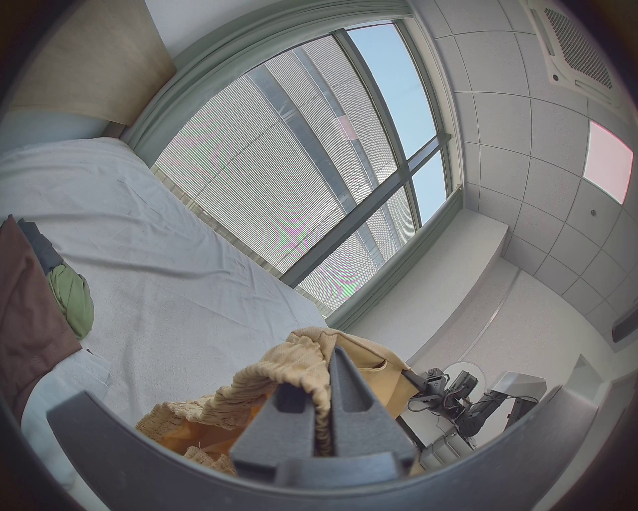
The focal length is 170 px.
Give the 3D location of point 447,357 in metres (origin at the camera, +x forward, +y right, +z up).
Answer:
(1.777, 1.748, -1.385)

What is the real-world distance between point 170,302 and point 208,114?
3.535 feet

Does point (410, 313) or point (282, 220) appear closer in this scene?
point (282, 220)

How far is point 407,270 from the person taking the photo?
208.7cm

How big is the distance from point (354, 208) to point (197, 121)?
1.413m

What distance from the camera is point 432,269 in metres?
1.968

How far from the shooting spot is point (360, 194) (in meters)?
1.545

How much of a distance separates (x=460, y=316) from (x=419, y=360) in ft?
2.862

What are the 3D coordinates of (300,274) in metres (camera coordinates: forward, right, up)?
(1.492, -0.160, -0.160)

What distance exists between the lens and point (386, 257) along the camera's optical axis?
1.996 m

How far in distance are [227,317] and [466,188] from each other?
9.975ft

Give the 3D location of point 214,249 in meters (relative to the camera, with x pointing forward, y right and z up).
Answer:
(0.786, -0.527, 0.033)

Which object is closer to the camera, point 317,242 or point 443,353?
point 317,242

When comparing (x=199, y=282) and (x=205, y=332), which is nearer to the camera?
(x=205, y=332)

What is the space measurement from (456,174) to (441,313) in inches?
75.16

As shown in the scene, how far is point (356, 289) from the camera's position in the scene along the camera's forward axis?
6.479ft

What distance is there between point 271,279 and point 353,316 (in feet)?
3.865

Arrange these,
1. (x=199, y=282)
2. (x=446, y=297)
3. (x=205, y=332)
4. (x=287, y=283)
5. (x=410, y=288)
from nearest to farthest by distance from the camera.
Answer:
1. (x=205, y=332)
2. (x=199, y=282)
3. (x=287, y=283)
4. (x=446, y=297)
5. (x=410, y=288)

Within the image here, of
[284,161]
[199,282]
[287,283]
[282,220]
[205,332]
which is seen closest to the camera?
[205,332]

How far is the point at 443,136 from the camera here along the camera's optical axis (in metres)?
1.594

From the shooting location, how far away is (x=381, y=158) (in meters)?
1.462

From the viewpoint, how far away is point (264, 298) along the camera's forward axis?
87.9 centimetres

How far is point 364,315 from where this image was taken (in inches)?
79.70
